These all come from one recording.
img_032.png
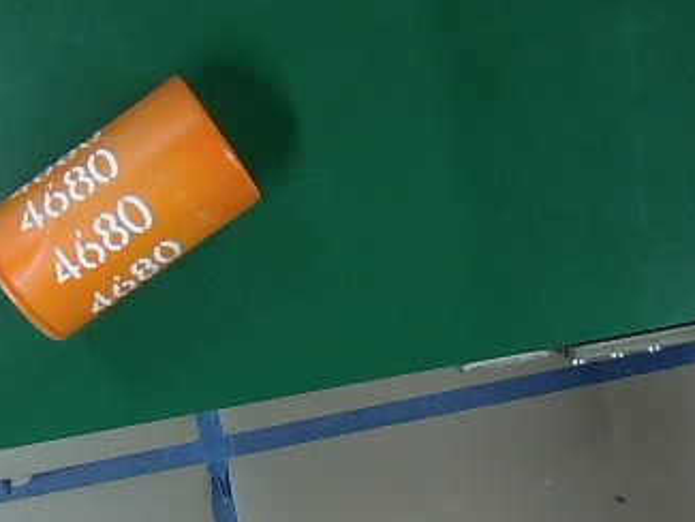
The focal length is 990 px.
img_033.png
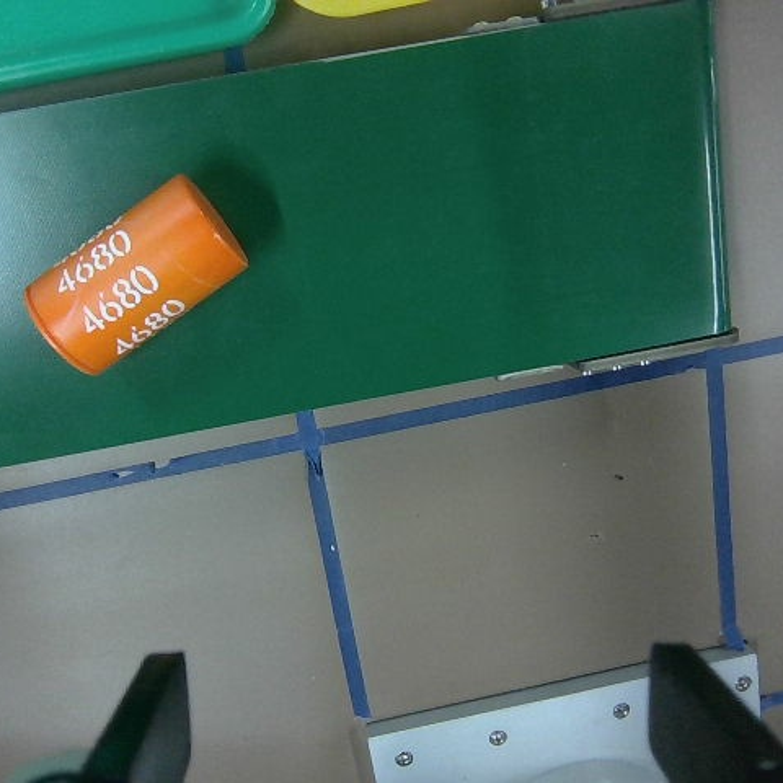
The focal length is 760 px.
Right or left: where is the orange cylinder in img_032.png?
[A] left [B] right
[A] left
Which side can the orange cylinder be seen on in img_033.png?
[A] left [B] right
[A] left
